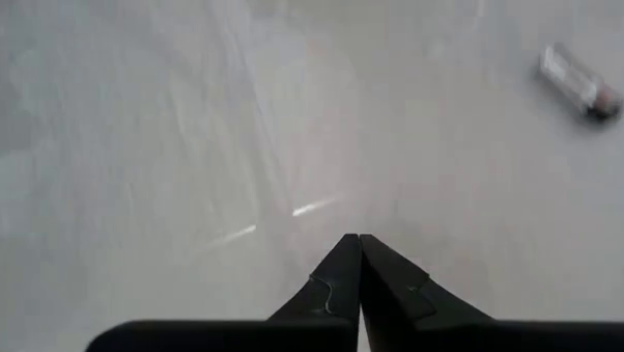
(1) If we only count the gripper's forward direction, how far is the small battery from the fingertips?
[A] 17 millimeters [B] 82 millimeters [C] 37 millimeters [D] 179 millimeters
Solution: [B]
(2) How much do I need to move up or down, in my own frame, to center the gripper on the small battery?
[A] up: 38 millimeters [B] down: 38 millimeters
Solution: [A]
(3) In order to align with the small battery, should the arm translate left or right?
[A] left [B] right
Solution: [B]
